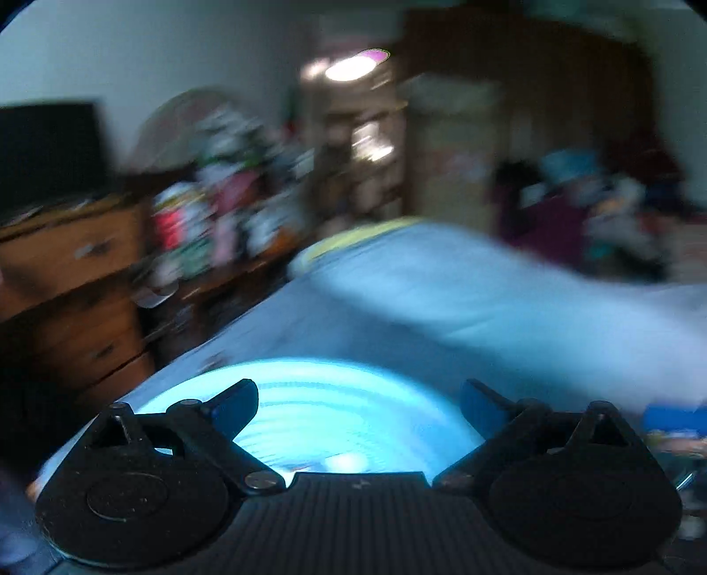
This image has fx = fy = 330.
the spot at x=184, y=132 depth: 1.37 m
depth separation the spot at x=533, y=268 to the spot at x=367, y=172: 1.90 m
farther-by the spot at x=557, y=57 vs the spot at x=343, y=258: 0.45 m
